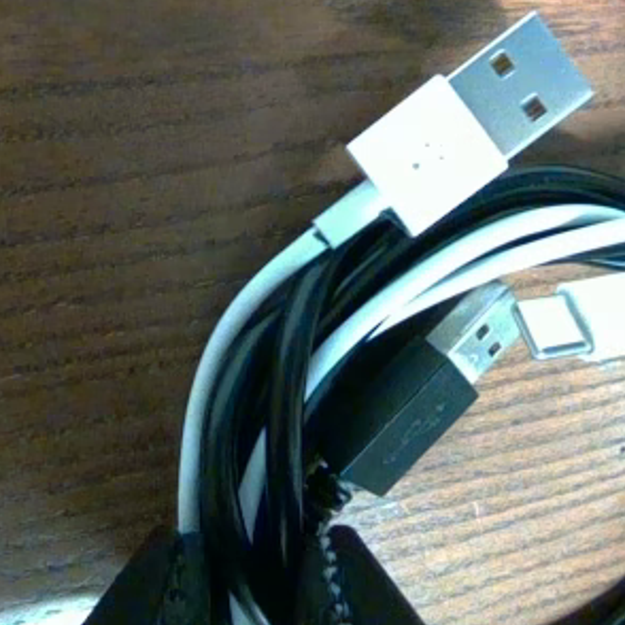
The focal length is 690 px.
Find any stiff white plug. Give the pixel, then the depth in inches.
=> <475, 120>, 3.1 inches
